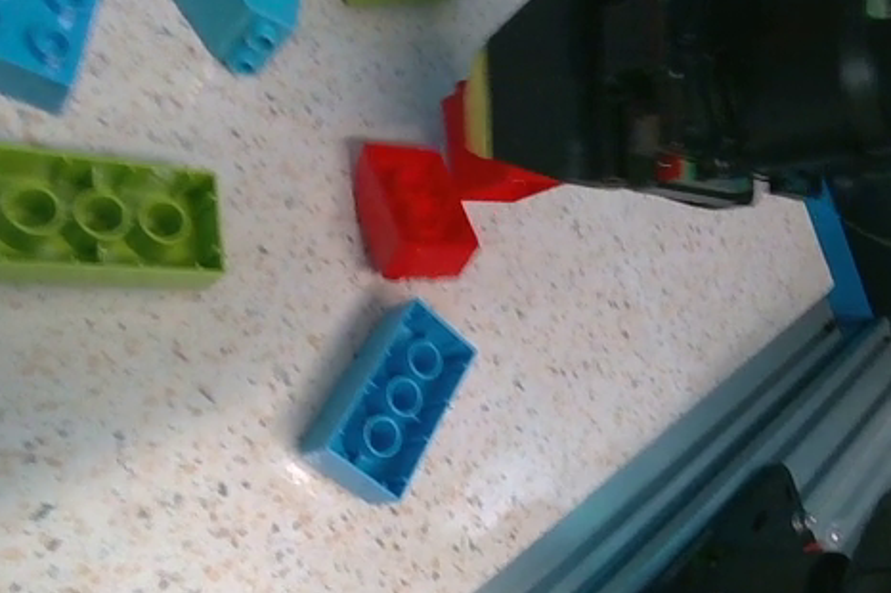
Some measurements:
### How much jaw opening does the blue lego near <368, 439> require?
0.036 metres

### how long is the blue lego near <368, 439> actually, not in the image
0.065 metres

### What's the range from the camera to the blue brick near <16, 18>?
0.194 metres

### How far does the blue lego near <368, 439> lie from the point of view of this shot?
0.237 metres

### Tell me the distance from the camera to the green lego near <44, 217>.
0.193 metres

